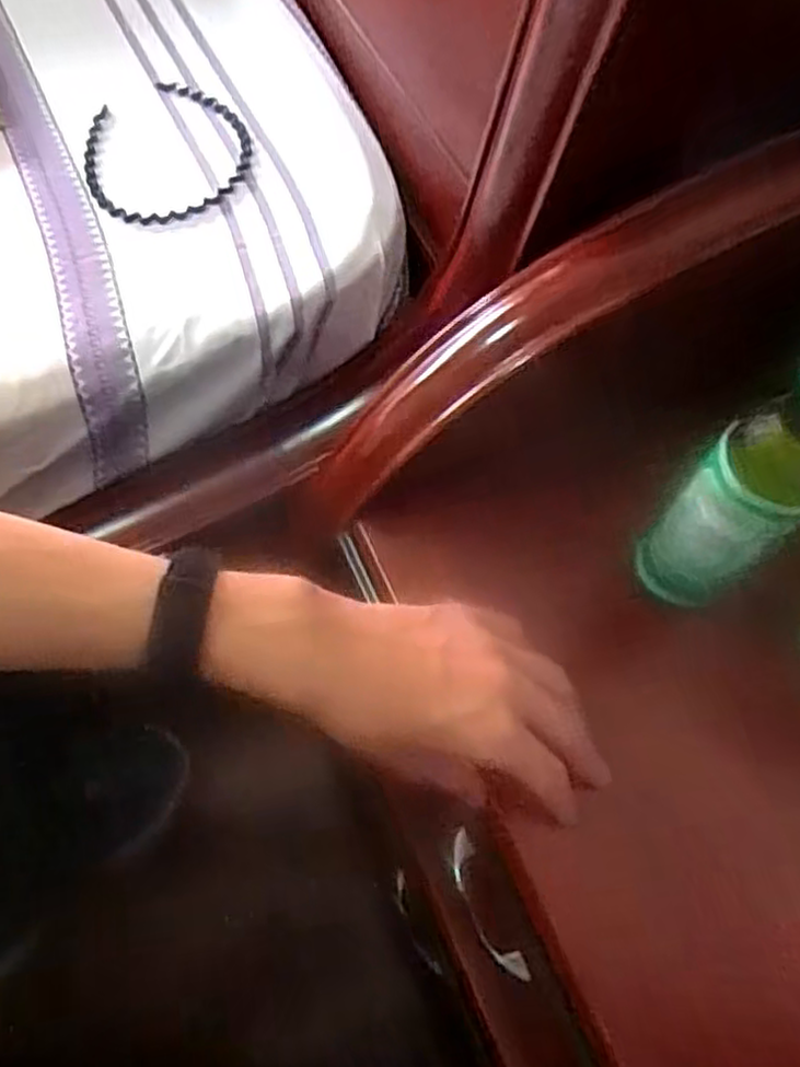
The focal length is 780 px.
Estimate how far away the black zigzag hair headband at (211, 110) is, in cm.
58.0
